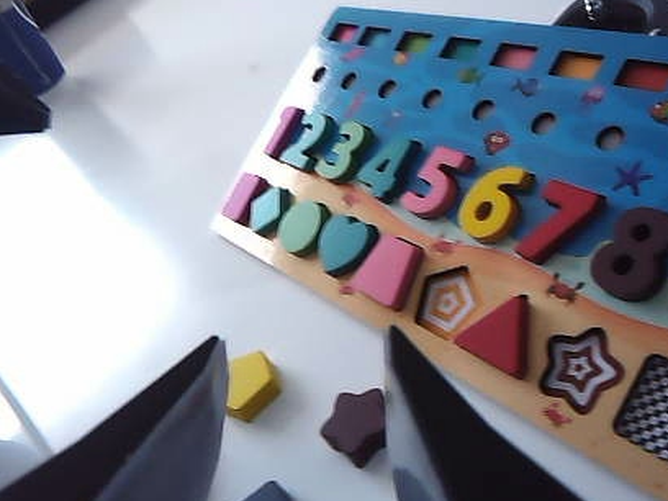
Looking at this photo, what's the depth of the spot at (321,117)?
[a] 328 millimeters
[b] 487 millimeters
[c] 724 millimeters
b
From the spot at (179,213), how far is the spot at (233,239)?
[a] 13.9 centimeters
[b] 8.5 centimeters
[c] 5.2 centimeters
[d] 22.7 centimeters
b
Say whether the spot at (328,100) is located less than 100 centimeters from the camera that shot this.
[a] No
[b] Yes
b
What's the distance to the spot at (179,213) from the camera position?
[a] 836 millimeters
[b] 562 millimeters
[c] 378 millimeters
b
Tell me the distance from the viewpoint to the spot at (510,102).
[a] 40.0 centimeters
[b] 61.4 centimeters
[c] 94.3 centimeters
a
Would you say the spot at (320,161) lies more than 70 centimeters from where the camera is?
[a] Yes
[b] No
b
